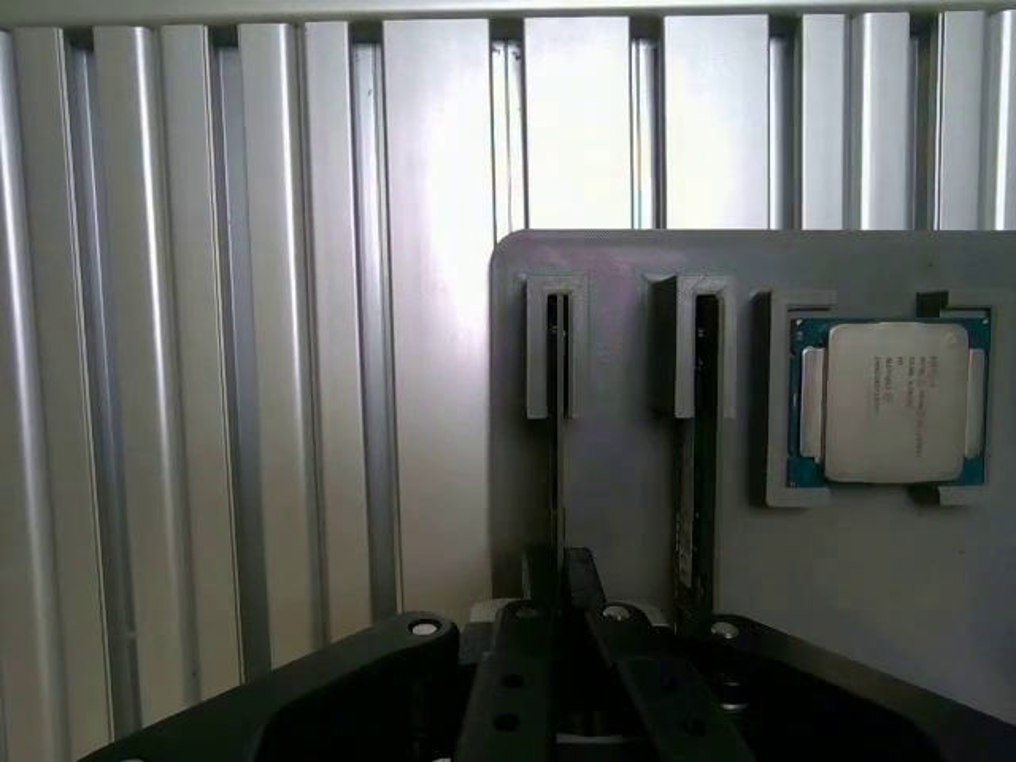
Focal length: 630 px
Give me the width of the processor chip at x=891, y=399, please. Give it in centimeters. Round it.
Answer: Approx. 4 centimeters.
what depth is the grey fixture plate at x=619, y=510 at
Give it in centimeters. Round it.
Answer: Approx. 17 centimeters.
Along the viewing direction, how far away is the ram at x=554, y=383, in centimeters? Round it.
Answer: Approx. 15 centimeters.
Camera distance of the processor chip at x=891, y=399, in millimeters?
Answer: Approx. 161 millimeters.
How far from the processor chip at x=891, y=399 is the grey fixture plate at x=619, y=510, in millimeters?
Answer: Approx. 76 millimeters.
